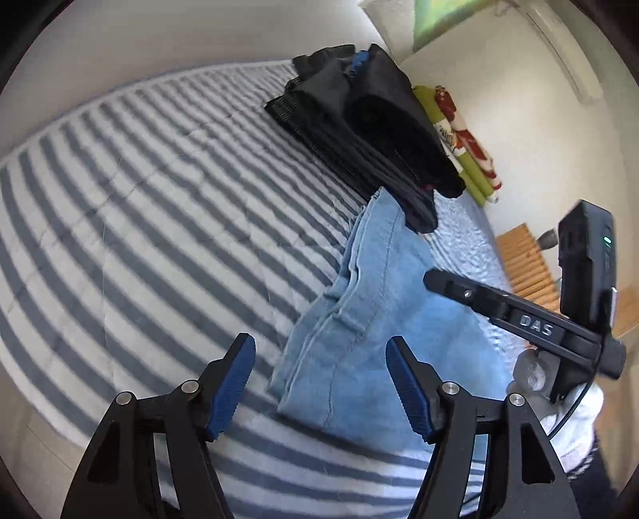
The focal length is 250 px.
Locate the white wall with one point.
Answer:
(519, 120)

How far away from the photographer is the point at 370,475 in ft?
0.453

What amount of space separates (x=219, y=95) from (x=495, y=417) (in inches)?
13.13

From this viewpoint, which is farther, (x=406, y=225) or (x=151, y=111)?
(x=406, y=225)

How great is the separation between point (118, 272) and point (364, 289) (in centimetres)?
17.0

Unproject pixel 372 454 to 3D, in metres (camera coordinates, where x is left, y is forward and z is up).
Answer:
(-0.041, 0.147, -0.138)

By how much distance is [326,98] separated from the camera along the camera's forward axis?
0.682ft

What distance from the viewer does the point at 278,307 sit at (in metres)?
0.156

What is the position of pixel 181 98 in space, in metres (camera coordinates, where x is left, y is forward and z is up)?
(0.136, 0.174, 0.173)

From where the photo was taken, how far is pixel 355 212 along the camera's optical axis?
0.256 metres

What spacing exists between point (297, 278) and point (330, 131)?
0.162 metres

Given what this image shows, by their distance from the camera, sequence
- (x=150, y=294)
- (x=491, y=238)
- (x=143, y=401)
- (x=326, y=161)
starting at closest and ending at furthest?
(x=143, y=401) < (x=150, y=294) < (x=326, y=161) < (x=491, y=238)

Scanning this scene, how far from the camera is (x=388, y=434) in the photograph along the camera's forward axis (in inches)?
6.34

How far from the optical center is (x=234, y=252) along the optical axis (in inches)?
6.00

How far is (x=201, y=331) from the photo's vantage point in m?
0.120

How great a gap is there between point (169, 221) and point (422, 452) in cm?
28.3

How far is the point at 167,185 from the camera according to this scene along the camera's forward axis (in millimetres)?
138

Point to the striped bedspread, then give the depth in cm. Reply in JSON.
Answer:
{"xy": [140, 208], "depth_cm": 12.1}

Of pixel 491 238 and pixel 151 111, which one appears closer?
pixel 151 111
